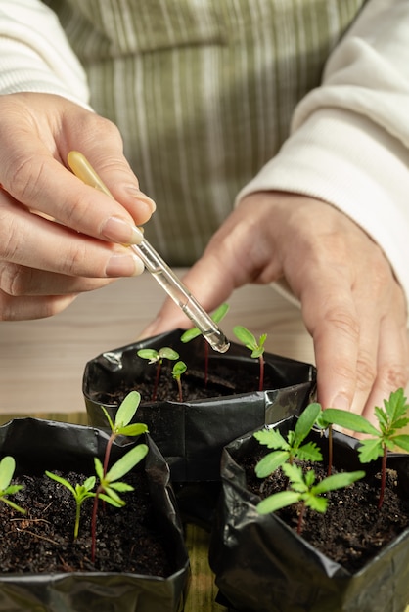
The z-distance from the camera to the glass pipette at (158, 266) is 16.8 in.
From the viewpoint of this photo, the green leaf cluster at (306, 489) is 13.2 in away.
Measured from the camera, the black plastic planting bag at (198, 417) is 15.9 in away.
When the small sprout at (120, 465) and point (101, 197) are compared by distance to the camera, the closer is the small sprout at (120, 465).
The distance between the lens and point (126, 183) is 16.4 in.
